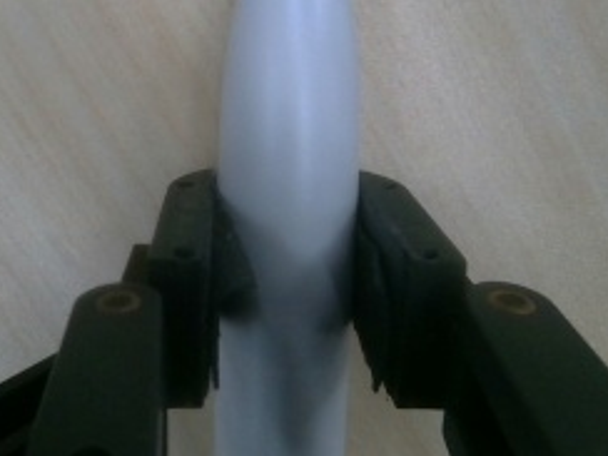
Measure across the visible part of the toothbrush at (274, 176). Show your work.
Real size ≈ 2.2 cm
Opposite edges: (218, 176), (357, 176)
Size in pixels = 357 − 218 = 139 px
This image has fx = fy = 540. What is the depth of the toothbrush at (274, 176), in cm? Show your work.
Distance = focal length × real size ÷ size in pixels = 540 × 2.2 ÷ 139 = 8.5 cm
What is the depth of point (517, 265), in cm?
11.5
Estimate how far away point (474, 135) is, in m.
0.109
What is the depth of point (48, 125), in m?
0.109
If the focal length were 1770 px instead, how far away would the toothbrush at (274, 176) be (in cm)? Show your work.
Distance = focal length × real size ÷ size in pixels = 1770 × 2.2 ÷ 139 = 28.0 cm
